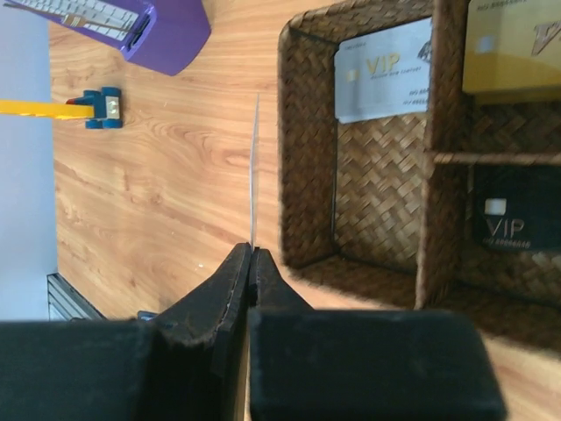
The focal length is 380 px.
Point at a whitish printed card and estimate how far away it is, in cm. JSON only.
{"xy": [382, 70], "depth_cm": 28.5}
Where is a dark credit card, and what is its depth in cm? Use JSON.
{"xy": [553, 219], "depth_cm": 21.2}
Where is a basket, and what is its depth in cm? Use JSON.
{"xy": [306, 158], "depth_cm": 30.4}
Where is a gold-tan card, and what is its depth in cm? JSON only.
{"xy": [553, 48], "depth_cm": 19.9}
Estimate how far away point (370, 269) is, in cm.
30.9
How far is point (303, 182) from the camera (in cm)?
30.4
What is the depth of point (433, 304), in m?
0.235
